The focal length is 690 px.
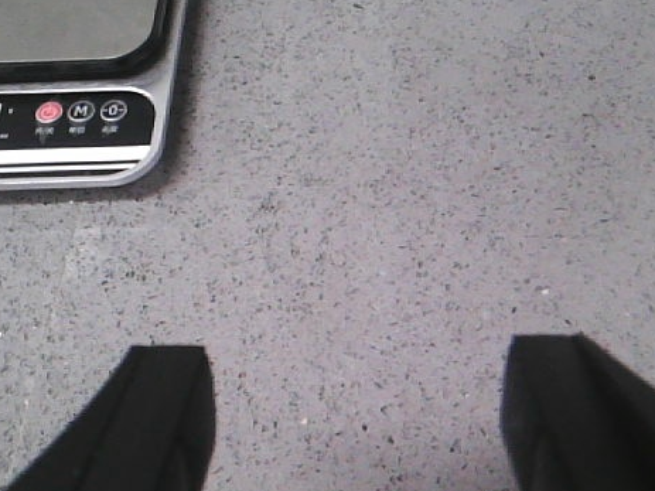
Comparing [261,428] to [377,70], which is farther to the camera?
[377,70]

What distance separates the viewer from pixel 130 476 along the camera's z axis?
8.1 centimetres

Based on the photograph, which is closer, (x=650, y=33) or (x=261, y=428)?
(x=261, y=428)

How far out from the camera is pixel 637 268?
0.283m

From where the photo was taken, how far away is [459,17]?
0.361 metres

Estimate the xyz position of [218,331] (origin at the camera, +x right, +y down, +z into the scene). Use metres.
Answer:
(-0.043, 0.034, 0.281)

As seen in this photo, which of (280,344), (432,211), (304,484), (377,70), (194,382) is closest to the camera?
(194,382)

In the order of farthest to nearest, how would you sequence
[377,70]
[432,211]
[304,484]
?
[377,70] > [432,211] > [304,484]

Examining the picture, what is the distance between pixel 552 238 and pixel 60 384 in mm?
206

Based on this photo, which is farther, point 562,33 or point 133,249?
point 562,33

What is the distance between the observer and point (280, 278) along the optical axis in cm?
29.1

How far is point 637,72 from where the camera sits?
33.5 cm

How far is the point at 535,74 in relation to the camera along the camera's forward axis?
0.338 m

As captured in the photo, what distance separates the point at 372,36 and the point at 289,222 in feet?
0.395

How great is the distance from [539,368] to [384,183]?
8.23 inches

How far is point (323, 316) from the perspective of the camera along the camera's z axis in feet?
0.923

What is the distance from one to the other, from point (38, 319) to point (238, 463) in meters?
0.104

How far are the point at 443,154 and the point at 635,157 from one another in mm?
85

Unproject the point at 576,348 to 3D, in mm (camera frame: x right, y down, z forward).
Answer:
(40, 17, 114)

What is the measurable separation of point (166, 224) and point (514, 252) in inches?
5.91

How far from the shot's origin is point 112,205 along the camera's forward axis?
1.033 ft

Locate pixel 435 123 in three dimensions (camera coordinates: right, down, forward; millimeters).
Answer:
(51, -58, 327)

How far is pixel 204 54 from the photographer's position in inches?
14.08
